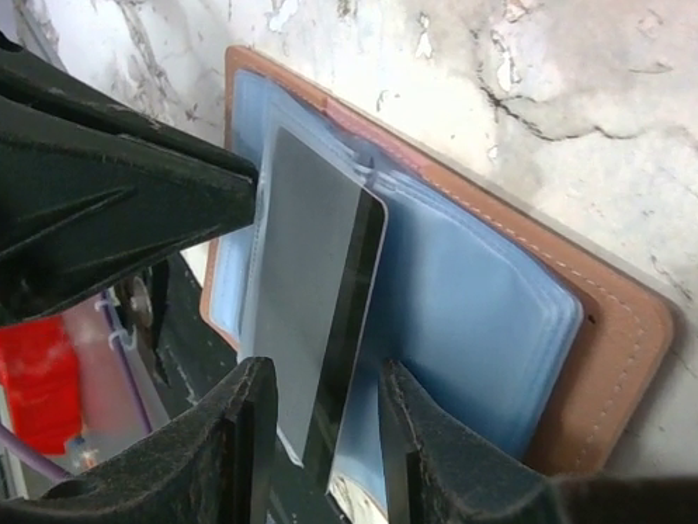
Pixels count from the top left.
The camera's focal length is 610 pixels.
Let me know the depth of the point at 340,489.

Its depth is about 7.9in.

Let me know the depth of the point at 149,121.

Its depth is about 6.9in.

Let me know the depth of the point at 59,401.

Its depth is about 28.5in.

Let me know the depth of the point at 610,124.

Its depth is about 3.8in.

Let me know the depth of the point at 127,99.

Its depth is about 12.5in.

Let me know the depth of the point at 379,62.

Its depth is about 5.5in.

